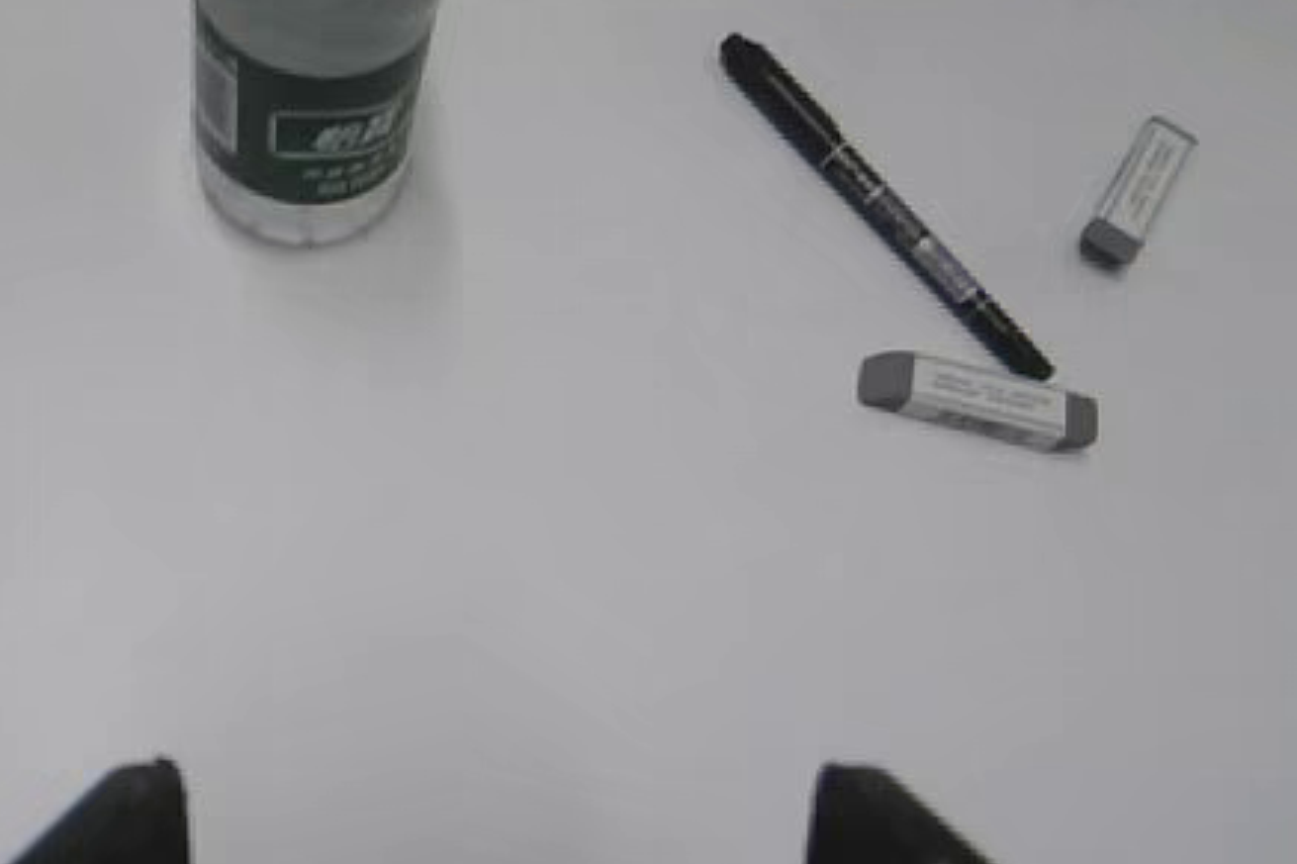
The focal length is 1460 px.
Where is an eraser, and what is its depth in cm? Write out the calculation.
Position in the image: (933, 390)
Opposite edges: (861, 371), (1097, 430)
Apparent span = sqrt((1097 - 861)^2 + (430 - 371)^2) = 243 px
Real span: about 6.7 cm
Depth = focal length * real span / apparent span = 1460 * 6.7 / 243 = 40.3 cm
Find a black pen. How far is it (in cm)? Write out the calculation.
Position in the image: (749, 63)
Opposite edges: (725, 39), (1040, 379)
Apparent span = sqrt((1040 - 725)^2 + (379 - 39)^2) = 463 px
Real span: about 13.8 cm
Depth = focal length * real span / apparent span = 1460 * 13.8 / 463 = 43.5 cm
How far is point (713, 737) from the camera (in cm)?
36.9
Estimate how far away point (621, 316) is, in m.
0.412
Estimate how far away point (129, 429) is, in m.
0.376
